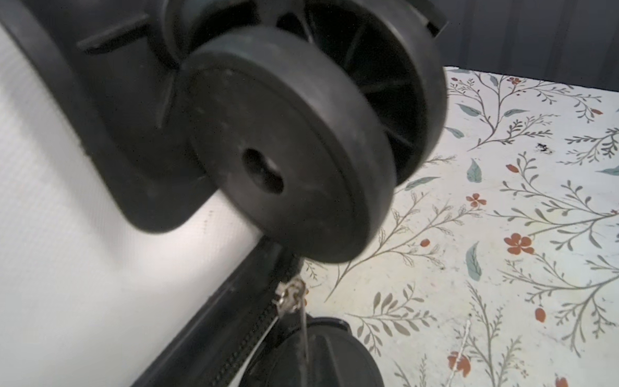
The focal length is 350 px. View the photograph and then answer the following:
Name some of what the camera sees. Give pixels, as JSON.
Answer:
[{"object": "black wheel", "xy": [281, 167]}]

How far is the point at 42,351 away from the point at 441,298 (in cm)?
21.8

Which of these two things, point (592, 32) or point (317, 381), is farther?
point (592, 32)

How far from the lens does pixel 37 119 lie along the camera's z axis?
0.066 metres

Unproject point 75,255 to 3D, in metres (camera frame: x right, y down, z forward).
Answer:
(-0.049, 0.012, 0.075)

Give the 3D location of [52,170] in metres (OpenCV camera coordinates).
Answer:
(-0.051, -0.004, 0.070)

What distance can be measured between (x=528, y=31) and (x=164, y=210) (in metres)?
0.522

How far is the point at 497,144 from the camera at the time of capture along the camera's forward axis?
33.7cm

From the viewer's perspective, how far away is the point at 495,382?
7.91 inches

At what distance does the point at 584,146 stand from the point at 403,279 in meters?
0.224

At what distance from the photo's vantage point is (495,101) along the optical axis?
391 mm

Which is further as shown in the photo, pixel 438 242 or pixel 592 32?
pixel 592 32

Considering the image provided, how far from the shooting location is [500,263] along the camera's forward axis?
0.249 meters

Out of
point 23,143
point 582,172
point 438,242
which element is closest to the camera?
point 23,143

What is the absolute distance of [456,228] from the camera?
274 millimetres

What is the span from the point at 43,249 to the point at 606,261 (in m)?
0.306

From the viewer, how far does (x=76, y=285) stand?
76 millimetres

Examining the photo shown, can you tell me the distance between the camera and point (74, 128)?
7.1cm
